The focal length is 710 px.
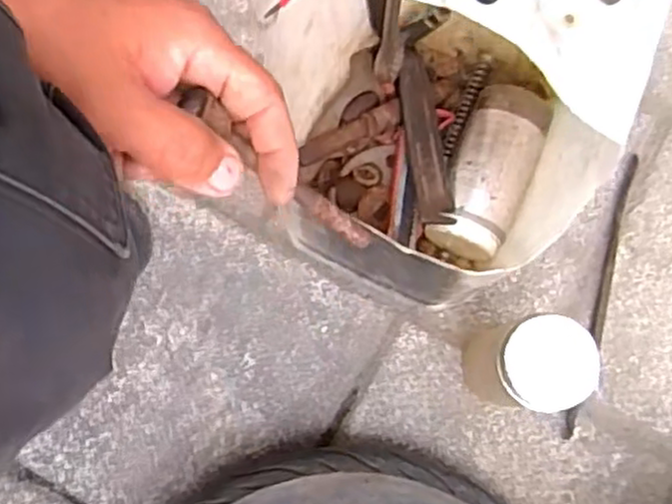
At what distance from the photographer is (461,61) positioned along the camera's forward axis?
59.1cm

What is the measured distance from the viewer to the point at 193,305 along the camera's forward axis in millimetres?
566

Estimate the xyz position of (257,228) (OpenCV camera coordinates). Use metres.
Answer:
(-0.064, -0.019, 0.576)

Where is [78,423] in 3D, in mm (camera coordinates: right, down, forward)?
(-198, 132, 550)

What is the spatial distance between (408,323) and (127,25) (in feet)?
1.120

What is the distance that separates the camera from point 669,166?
583mm

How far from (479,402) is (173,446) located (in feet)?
0.785

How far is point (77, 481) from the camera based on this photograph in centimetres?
54.4

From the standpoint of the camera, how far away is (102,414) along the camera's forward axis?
0.552 metres

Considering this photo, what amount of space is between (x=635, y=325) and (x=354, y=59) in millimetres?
307

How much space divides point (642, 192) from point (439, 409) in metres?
0.242

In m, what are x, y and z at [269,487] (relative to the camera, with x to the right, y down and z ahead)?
(-0.045, 0.159, 0.480)

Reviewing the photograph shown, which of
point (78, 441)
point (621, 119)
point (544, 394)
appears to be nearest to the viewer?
point (621, 119)

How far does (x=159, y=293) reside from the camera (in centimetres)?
56.8

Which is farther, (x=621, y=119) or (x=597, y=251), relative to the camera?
(x=597, y=251)

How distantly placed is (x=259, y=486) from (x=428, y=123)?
0.293 metres

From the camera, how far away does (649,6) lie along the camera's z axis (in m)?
0.330

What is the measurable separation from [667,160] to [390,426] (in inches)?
12.32

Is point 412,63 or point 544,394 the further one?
point 412,63

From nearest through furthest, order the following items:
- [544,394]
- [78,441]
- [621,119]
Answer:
[621,119] < [544,394] < [78,441]

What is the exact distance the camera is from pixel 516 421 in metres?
0.548

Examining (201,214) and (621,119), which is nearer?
(621,119)

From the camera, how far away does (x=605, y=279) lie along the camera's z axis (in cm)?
56.6
